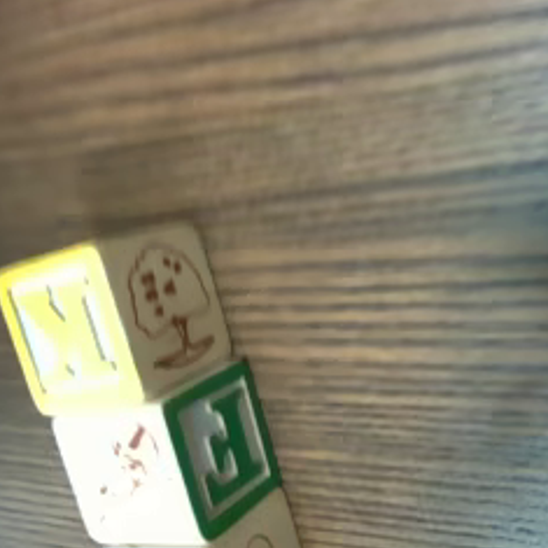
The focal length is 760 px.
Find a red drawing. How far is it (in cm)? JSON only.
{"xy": [169, 292], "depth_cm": 14.8}
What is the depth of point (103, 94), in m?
0.160
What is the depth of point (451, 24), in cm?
12.5
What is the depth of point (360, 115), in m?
0.136
